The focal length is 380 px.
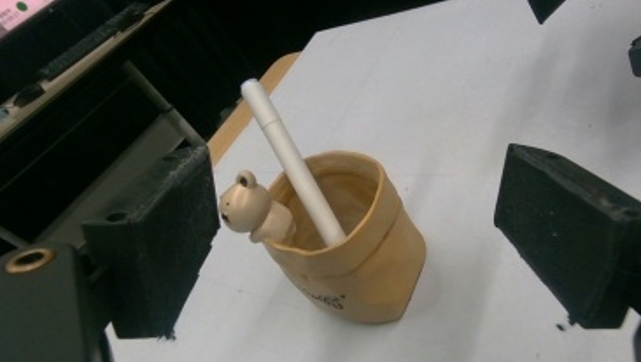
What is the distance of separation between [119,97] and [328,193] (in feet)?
5.343

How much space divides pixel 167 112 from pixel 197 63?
1.700 feet

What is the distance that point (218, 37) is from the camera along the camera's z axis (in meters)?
2.117

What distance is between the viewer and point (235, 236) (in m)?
0.339

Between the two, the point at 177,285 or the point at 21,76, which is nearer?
the point at 177,285

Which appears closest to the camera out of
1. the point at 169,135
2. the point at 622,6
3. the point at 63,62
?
the point at 622,6

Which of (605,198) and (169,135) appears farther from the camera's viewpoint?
(169,135)

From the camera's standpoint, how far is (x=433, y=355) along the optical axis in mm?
190

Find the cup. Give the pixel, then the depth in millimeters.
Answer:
(361, 252), 173 millimeters

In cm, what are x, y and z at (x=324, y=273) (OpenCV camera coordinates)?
(0.2, 4.4, 17.9)

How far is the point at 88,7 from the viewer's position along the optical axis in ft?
5.085

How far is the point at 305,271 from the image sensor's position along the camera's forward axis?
0.185m

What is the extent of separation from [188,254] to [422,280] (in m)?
0.167

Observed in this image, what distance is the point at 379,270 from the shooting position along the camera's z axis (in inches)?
7.31

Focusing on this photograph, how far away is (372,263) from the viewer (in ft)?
0.592

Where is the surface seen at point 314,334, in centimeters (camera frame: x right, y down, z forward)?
(-0.4, 9.5, 23.2)

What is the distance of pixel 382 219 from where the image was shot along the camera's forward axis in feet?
0.587

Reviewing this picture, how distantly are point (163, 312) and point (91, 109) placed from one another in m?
1.703
